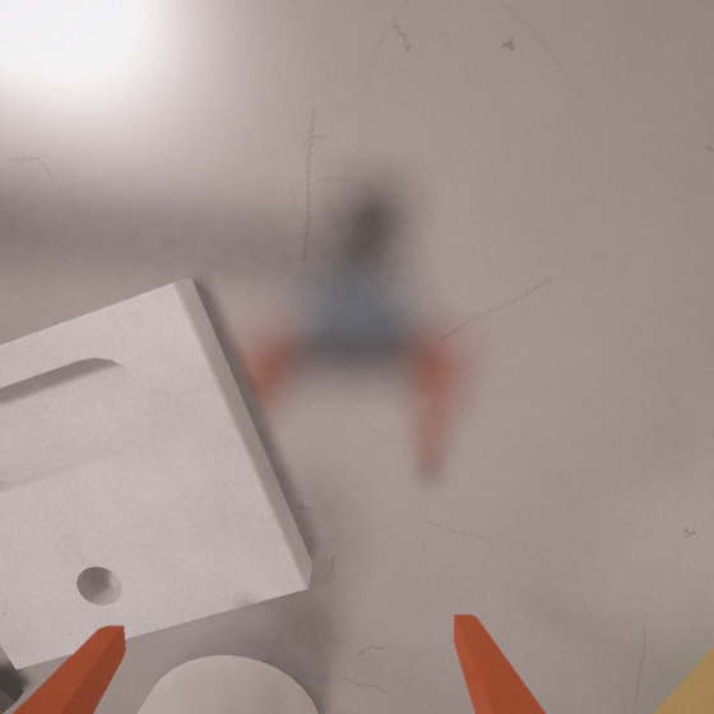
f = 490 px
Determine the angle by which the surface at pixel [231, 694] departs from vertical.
7°
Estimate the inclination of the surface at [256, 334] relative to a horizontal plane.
0°
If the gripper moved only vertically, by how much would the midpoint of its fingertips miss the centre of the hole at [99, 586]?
2.0 in
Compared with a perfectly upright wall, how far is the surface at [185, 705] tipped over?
7°
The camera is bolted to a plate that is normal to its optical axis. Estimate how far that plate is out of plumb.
75°
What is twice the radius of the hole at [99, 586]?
0.4 in
